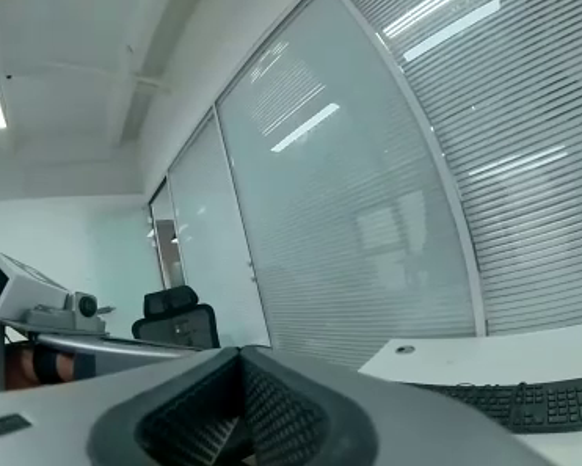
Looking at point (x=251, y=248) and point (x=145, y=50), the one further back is point (x=145, y=50).
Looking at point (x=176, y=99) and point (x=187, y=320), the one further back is point (x=176, y=99).
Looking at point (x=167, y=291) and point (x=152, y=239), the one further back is point (x=152, y=239).
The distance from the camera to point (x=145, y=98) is 212 cm.
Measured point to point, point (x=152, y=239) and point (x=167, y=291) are 165 cm apart.
